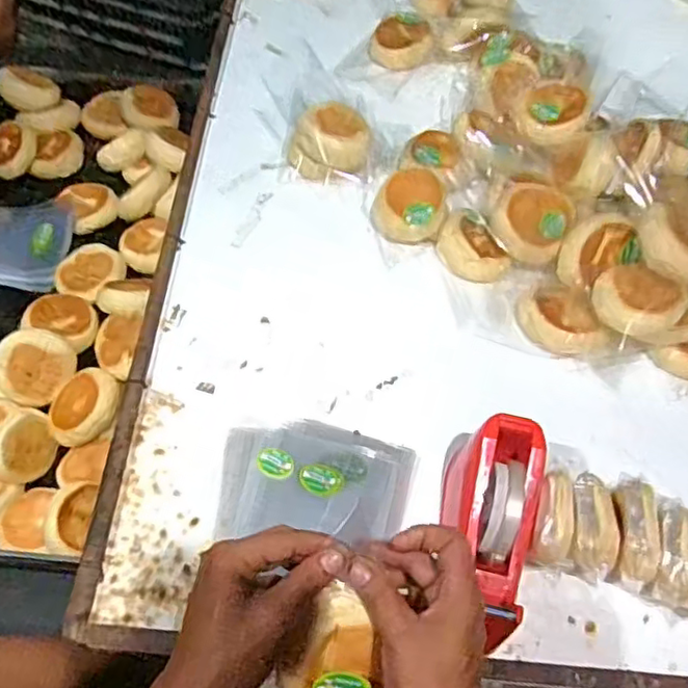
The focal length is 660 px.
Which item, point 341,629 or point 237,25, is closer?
point 341,629

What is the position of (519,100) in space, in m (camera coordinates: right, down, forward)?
(0.240, -0.333, 0.967)

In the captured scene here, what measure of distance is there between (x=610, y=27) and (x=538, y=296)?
2.106 ft

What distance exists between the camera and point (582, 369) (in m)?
0.774

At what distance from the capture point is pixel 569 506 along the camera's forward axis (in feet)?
1.969

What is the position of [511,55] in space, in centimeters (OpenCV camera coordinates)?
(23.9, -41.0, 101.2)

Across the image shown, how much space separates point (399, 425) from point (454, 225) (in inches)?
10.92

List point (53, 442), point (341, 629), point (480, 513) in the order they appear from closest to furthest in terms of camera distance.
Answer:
point (341, 629) < point (480, 513) < point (53, 442)

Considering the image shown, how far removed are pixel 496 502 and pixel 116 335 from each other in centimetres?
56.1

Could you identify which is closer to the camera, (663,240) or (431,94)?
(663,240)

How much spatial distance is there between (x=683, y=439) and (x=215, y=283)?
1.895ft

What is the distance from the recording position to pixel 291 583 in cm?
38.4

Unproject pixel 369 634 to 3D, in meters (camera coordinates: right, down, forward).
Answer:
(0.016, 0.183, 0.404)

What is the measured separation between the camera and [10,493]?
782 millimetres

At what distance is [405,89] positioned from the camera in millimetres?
1053

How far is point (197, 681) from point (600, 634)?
42.9 cm

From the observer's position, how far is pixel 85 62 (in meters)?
1.660

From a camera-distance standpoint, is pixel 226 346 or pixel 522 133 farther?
pixel 522 133

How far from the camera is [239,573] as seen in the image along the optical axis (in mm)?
384

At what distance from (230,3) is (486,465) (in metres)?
0.978

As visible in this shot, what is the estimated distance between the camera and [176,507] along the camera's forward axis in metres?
0.658

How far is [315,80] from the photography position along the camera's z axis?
103.4 centimetres

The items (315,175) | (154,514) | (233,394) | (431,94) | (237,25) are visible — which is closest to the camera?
(154,514)
